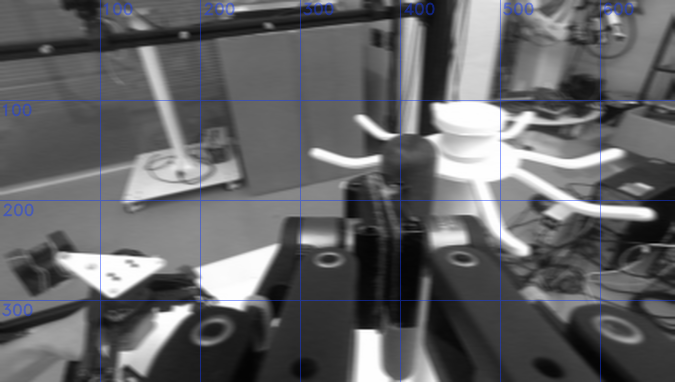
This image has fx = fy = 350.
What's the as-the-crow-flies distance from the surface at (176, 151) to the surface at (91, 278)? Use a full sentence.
A straight line from the surface at (176, 151) to the surface at (91, 278) would be 1.97 m long.
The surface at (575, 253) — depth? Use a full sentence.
Along the camera's viewing axis, the surface at (575, 253) is 1.49 m out.
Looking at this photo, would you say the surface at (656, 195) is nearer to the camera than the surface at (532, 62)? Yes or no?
Yes.
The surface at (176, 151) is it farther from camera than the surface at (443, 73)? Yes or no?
Yes.
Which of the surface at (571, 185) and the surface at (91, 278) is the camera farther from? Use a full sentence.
Of the surface at (571, 185) and the surface at (91, 278), the camera is farther from the surface at (571, 185).
